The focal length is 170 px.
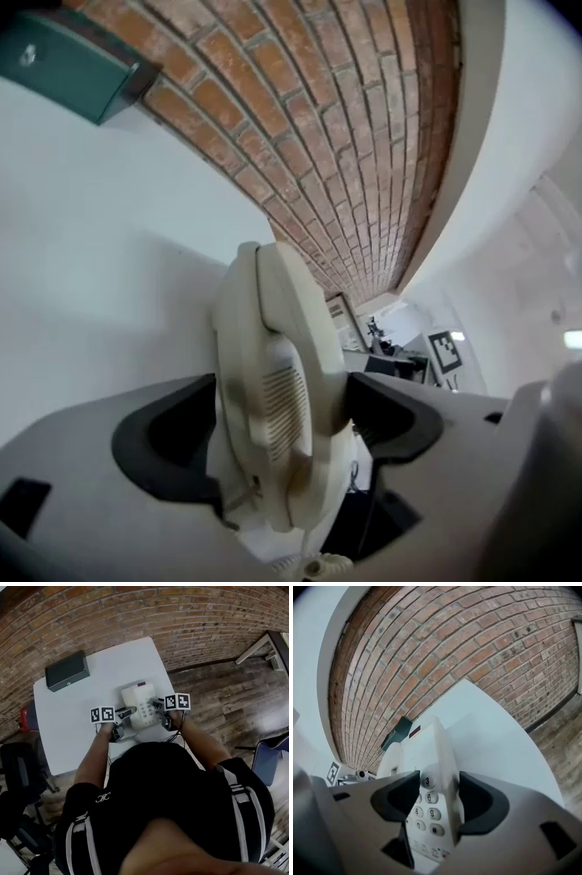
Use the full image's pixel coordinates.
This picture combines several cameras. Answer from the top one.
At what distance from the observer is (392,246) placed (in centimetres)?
101.7

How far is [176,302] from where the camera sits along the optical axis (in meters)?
0.139

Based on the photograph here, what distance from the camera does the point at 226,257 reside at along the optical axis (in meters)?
0.232

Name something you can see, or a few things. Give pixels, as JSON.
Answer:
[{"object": "cream handset", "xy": [279, 387]}]

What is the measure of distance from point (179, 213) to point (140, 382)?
19.1cm

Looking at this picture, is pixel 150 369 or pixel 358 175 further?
pixel 358 175

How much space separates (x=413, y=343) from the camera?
0.195 meters

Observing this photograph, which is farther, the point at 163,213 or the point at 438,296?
the point at 438,296

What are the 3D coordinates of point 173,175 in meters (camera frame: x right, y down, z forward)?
(-0.167, -0.166, 0.188)

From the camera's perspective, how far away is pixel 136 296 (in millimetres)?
107

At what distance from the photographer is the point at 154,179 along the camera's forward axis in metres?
0.154

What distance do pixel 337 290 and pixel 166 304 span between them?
1.412 m

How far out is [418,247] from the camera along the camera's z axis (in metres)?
1.082

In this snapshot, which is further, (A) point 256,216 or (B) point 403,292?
(B) point 403,292

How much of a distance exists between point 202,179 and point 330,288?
1.166m

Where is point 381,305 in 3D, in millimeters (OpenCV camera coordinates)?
(1541, 241, 2744)

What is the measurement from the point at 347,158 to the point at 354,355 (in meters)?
0.482

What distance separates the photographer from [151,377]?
0.092m
